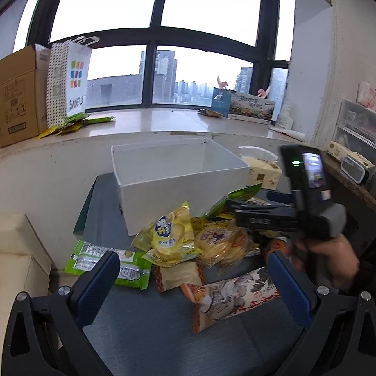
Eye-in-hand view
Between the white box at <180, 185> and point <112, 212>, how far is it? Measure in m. 0.187 meters
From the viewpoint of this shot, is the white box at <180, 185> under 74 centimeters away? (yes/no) yes
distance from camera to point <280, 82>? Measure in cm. 88.5 centimeters
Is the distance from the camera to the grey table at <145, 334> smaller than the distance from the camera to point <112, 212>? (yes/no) yes
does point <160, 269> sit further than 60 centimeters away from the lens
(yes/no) no
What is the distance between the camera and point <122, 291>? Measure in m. 0.239 meters
